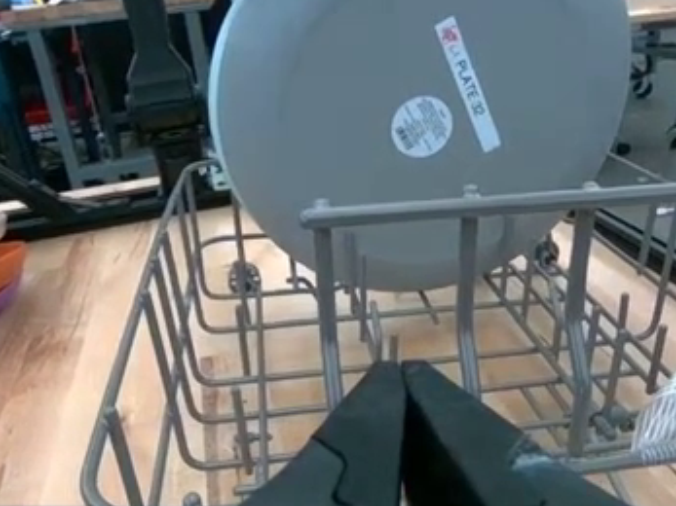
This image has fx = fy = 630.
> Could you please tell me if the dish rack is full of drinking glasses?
No, it isn't.
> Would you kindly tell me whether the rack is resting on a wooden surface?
Yes, the rack is resting on a wooden surface.
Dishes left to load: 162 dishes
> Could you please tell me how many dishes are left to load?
There are 162 dishes left to load.
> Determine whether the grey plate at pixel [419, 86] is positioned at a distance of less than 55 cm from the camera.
yes
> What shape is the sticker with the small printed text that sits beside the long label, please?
The sticker is round.
